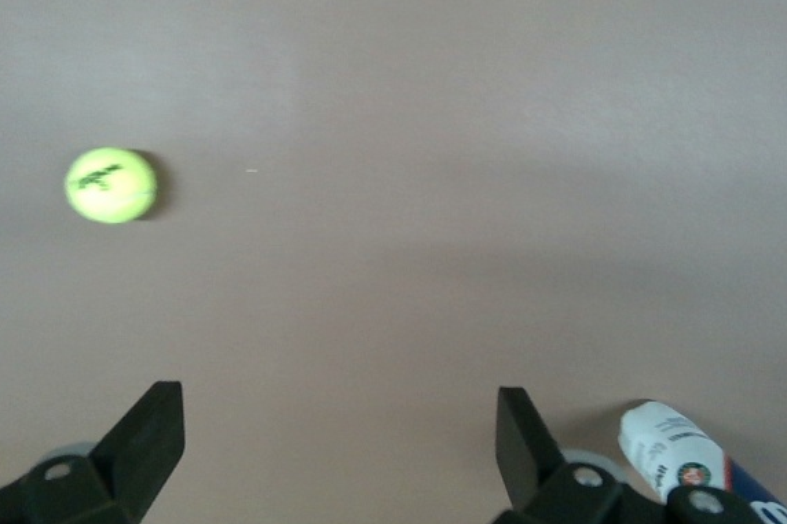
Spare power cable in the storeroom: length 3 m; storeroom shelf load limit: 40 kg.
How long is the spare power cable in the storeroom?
The spare power cable is 3 m long.

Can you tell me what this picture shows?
A plain greyish-brown surface with a tennis ball at the upper left, a white and dark blue cylindrical container at the lower right, and two black gripper fingers at the bottom.

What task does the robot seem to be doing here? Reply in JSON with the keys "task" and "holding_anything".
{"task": "possibly getting ready to pick something up", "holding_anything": false}

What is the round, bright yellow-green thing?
A tennis ball

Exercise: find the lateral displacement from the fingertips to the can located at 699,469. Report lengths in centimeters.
29.4 cm right.

